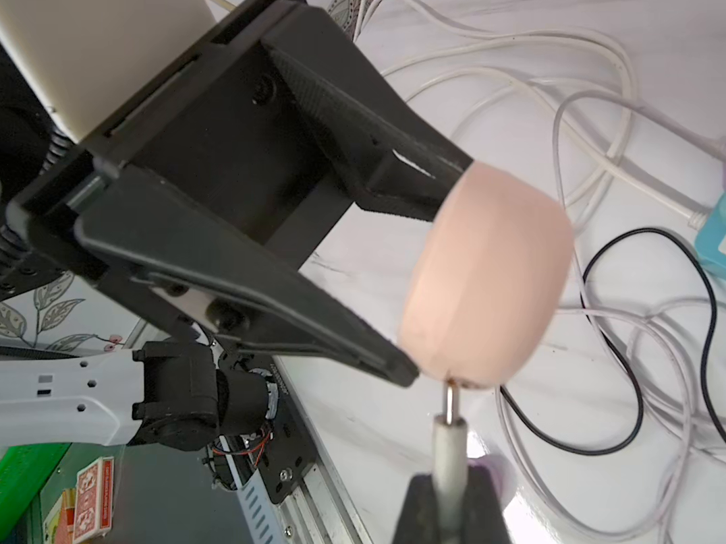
Between the point at column 203, row 123 and the white charging plug located at column 446, row 442, the lens is nearest to the white charging plug located at column 446, row 442.
In this image, the depth of the peach headset case located at column 483, row 281 is roughly 0.081 meters.
The distance from the camera to the point at column 357, row 327 comes out to 0.097 meters.
In the depth comparison of the point at column 56, row 504 and the point at column 641, row 516, the closer one is the point at column 641, row 516.
The range from the camera to the point at column 64, row 522 is 0.745 meters.
Along the camera's viewing axis, the point at column 596, row 56 is 0.368 meters out.
